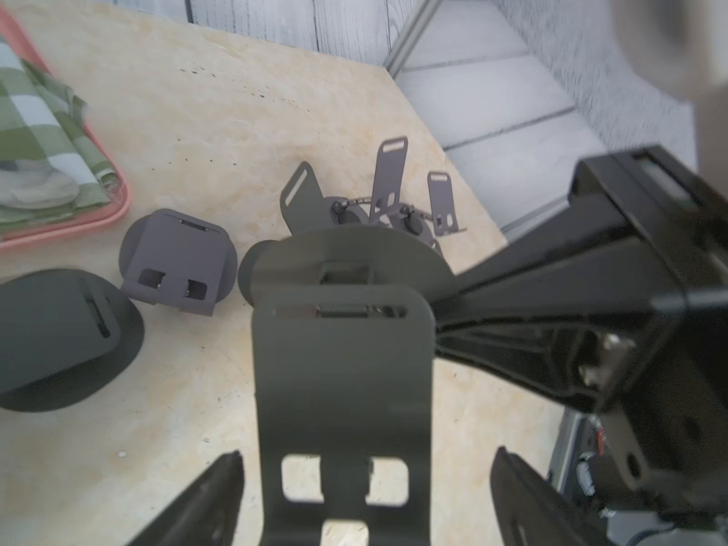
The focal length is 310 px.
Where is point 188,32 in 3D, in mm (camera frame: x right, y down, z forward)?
(-218, -277, 389)

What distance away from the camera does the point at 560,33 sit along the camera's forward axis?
56.3cm

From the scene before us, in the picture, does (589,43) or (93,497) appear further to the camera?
(589,43)

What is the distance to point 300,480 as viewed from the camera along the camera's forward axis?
0.723ft

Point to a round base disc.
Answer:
[346, 265]

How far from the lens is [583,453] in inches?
16.08

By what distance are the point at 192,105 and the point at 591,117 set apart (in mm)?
637

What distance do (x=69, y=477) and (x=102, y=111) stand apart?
10.75 inches

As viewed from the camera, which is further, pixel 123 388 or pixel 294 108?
pixel 294 108

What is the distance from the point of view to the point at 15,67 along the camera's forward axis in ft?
0.767

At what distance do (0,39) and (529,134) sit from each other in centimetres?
71.1

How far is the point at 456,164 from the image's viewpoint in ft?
2.299

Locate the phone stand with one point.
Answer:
(337, 378)

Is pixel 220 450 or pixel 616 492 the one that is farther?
pixel 616 492

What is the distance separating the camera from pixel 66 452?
0.162 m

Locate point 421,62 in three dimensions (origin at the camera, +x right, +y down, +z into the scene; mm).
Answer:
(123, -426, 687)

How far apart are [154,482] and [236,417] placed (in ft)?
0.184

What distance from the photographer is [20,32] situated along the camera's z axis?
25.1 cm

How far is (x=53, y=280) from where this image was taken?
0.597 feet
